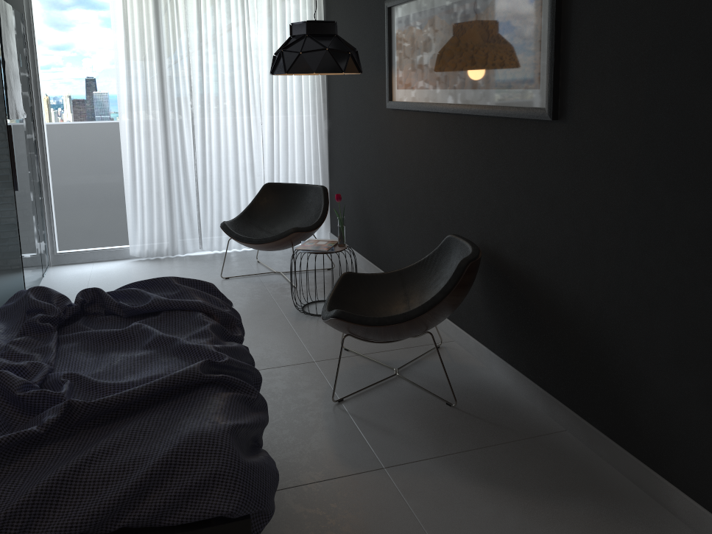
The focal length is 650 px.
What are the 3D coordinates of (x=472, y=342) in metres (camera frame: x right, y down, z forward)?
(0.65, 0.41, 3.68)

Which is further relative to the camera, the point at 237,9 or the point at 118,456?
the point at 237,9

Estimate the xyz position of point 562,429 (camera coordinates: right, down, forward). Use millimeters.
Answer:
(904, 706, 2922)

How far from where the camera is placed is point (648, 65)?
2193mm

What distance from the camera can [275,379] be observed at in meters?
3.44

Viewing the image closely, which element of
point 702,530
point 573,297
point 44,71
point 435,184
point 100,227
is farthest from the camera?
point 100,227

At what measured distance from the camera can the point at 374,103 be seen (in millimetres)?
4785

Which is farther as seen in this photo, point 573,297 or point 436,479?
point 573,297

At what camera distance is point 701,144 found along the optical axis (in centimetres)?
203

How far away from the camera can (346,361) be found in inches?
144

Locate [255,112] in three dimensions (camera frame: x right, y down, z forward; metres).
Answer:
(-0.91, -1.39, 5.77)

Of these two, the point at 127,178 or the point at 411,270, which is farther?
the point at 127,178

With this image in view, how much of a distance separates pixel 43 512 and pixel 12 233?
10.4 feet

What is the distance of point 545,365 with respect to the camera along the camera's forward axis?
119 inches

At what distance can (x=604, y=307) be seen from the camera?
2.58 meters

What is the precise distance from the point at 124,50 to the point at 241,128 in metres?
1.17

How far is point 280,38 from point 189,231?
75.8 inches

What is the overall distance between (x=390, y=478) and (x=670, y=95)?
1723mm

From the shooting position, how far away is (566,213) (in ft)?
8.98

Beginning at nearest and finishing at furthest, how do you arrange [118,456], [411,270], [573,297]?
[118,456] < [573,297] < [411,270]

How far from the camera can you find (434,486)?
2543 mm

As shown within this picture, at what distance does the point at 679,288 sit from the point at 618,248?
310 millimetres

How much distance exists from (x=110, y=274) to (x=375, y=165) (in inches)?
93.3
